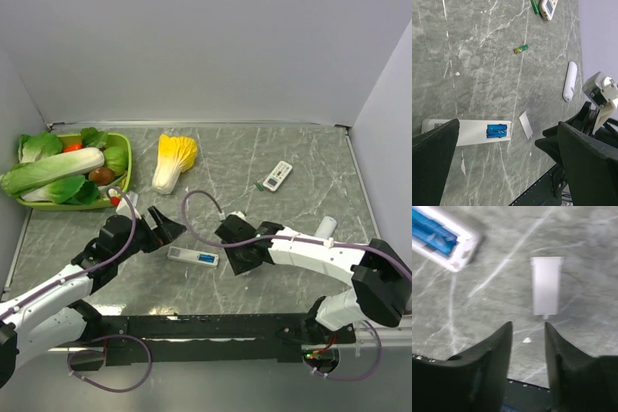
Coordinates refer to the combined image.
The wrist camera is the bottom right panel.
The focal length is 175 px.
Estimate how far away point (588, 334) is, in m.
0.20
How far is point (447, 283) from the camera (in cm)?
16.7
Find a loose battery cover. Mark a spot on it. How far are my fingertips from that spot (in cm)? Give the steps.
Where the fingertips would meet: at (527, 326), depth ≈ 14.9 cm
Loose battery cover: at (546, 285), depth ≈ 17.0 cm
Forward = object depth - fingertip depth = 17.0 - 14.9 = 2.1 cm
Right of the fingertips ≈ 1.7 cm
Down from the fingertips ≈ -3.7 cm
Total distance = √(forward² + right² + down²) = √(2.1² + 1.7² + (-3.7)²) = 4.6 cm
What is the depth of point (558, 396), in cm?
6.5
